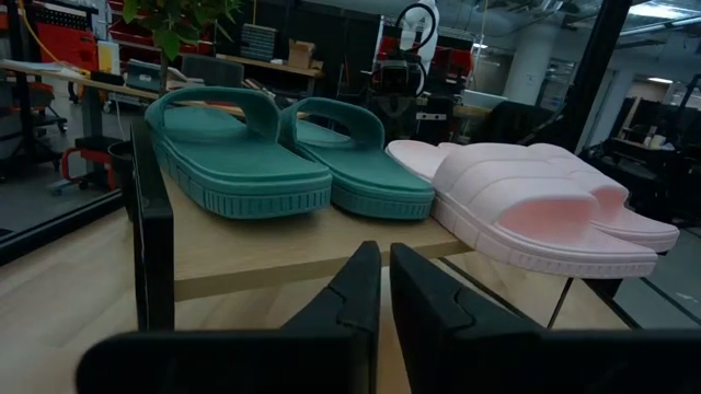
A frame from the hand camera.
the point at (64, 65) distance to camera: 231.1 centimeters
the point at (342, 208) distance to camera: 27.4 centimeters
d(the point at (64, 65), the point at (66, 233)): 261.6 centimeters
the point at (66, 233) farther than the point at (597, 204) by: 19.0 centimeters
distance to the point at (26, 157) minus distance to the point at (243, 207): 231.7 centimeters
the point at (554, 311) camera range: 46.2 centimeters
